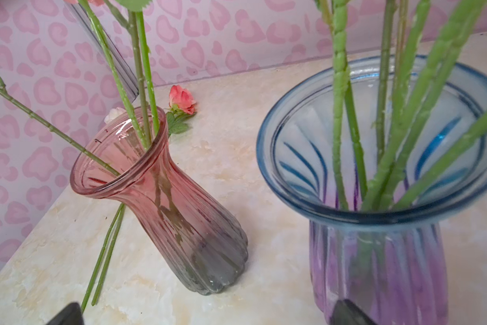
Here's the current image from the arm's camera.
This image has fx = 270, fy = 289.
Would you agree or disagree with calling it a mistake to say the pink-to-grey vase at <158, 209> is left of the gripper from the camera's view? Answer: Disagree.
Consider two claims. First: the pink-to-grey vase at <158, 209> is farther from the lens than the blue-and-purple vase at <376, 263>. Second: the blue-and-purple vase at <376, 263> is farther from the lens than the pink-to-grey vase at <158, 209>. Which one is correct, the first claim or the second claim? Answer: The first claim.
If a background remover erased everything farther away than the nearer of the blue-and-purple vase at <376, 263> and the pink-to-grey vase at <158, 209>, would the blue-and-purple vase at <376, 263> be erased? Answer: No.
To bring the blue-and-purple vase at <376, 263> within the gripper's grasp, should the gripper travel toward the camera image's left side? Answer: No.
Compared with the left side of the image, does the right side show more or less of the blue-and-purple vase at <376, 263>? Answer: More.
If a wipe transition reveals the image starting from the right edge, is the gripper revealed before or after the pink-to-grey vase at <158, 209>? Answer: Before.
